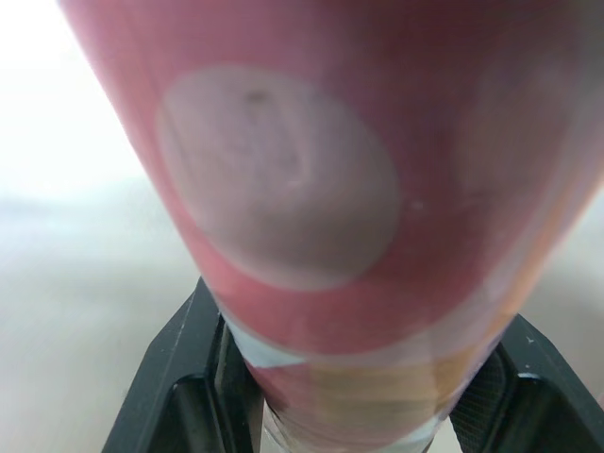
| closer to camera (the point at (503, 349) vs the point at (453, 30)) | the point at (453, 30) |
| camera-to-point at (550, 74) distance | 34 mm |
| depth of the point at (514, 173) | 38 mm |
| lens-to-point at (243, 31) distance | 33 mm |
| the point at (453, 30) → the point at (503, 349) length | 52 mm |
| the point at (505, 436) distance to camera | 61 mm |
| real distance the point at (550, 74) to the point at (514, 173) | 10 mm |
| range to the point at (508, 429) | 61 mm |
